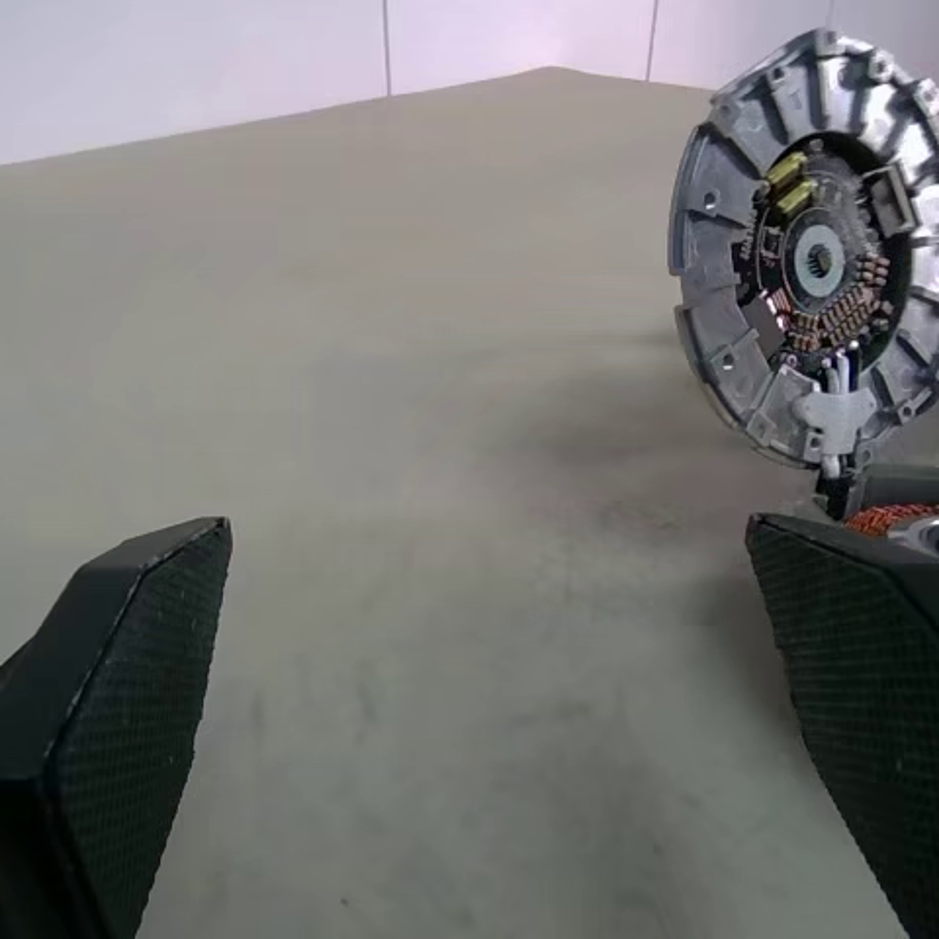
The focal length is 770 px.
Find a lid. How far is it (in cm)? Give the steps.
Location: (822, 233)
Opposite edges: (801, 463), (842, 37)
Size in the image = √((842 − 801)² + (463 − 37)²) = 428 px
True size ≈ 9.5 cm
Depth = focal length × true size / size in the image = 770 × 9.5 / 428 = 17.1 cm
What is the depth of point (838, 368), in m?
0.182
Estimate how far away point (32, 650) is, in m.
0.066
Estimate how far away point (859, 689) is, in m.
0.077
